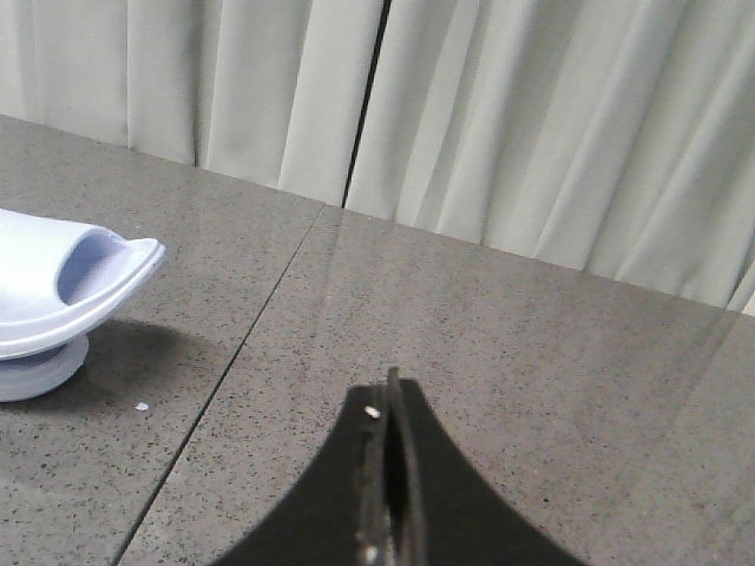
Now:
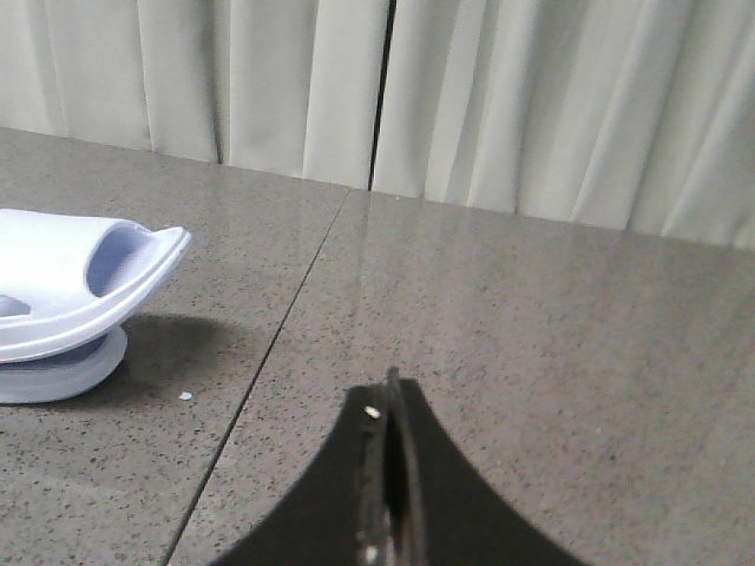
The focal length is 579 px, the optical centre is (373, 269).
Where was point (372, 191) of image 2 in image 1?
[345, 209]
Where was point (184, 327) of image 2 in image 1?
[146, 334]
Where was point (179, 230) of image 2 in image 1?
[154, 242]
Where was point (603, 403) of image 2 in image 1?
[543, 444]
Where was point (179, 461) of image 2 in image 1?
[130, 473]
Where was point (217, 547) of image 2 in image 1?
[161, 563]
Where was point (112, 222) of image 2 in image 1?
[87, 228]
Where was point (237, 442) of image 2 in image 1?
[190, 458]
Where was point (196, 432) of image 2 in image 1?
[149, 444]
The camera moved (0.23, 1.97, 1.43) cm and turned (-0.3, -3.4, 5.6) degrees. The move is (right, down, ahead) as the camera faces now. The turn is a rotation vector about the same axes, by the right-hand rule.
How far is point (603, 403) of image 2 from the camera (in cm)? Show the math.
Same point in image 1: (543, 444)
Lens distortion: small
Corrected for the turn = (543, 444) rotated by (0.3, 3.4, -5.6) degrees = (597, 425)
Shift in y = 425 - 403 = 22 px
Pixels from centre = 425 - 269 = 156 px
Depth = (focal length × move down - pixels from centre × move ahead) / shift = (579 × 1.97 - 156 × 1.43) / 22 = (1140.63 - 223.08) / 22 = 917.55 / 22 = 41.7 cm
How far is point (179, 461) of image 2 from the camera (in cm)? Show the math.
Same point in image 1: (130, 473)
Lens distortion: small
Corrected for the turn = (130, 473) rotated by (0.3, 3.4, -5.6) degrees = (190, 486)
Shift in y = 486 - 461 = 25 px
Pixels from centre = 486 - 269 = 217 px
Depth = (focal length × move down - pixels from centre × move ahead) / shift = (579 × 1.97 - 217 × 1.43) / 25 = (1140.63 - 310.31) / 25 = 830.32 / 25 = 33.2 cm
